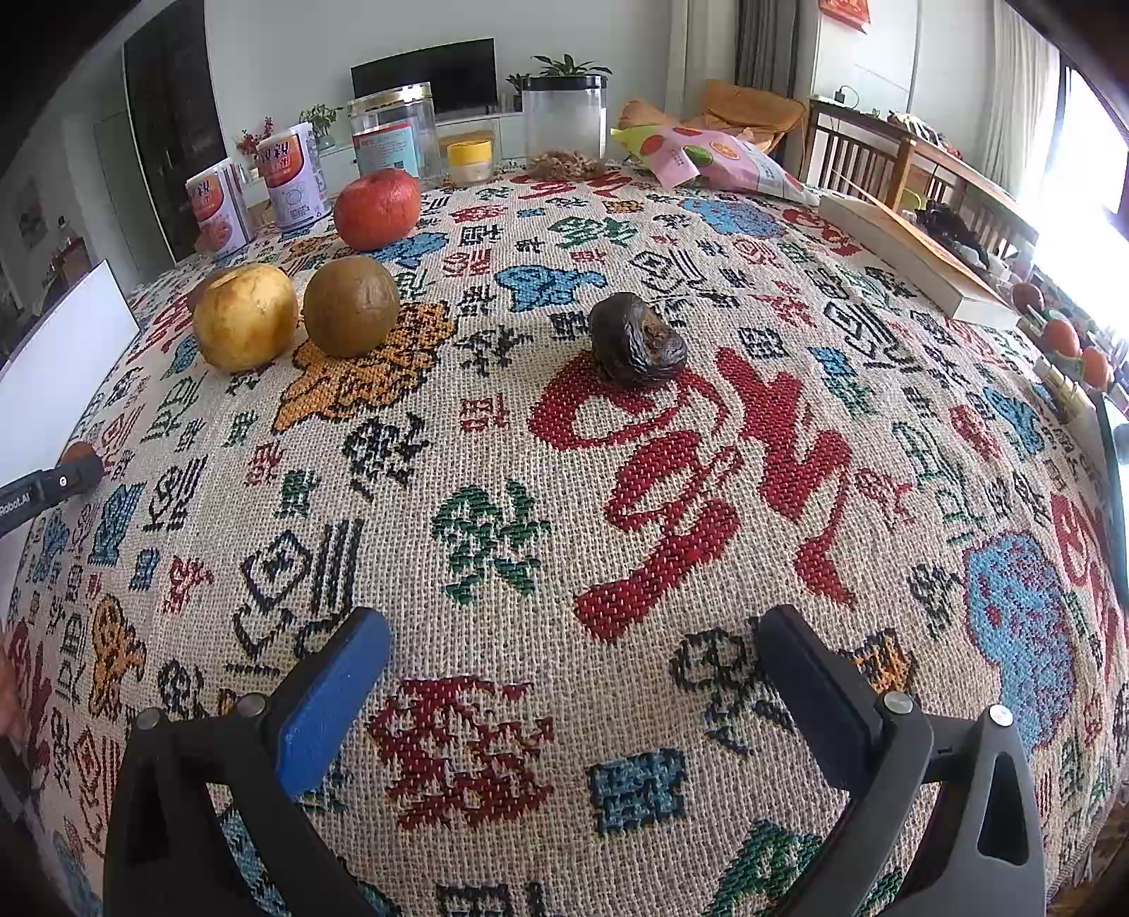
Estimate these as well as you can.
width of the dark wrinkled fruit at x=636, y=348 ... 3.9 cm
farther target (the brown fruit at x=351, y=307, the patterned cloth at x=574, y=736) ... The brown fruit
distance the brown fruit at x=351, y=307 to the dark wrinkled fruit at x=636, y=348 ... 12.1 cm
